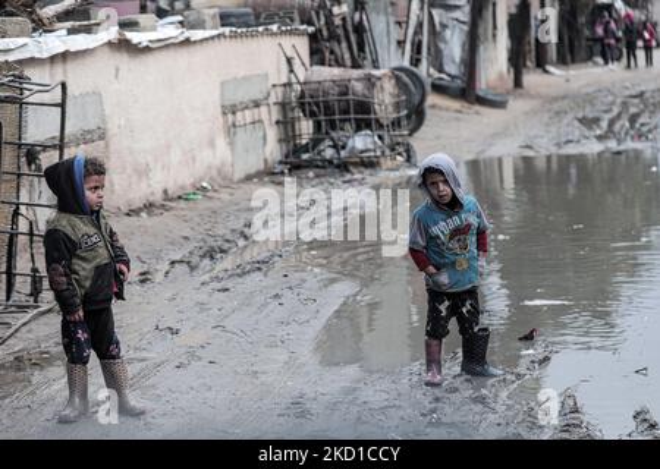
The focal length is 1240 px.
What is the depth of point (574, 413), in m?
6.11
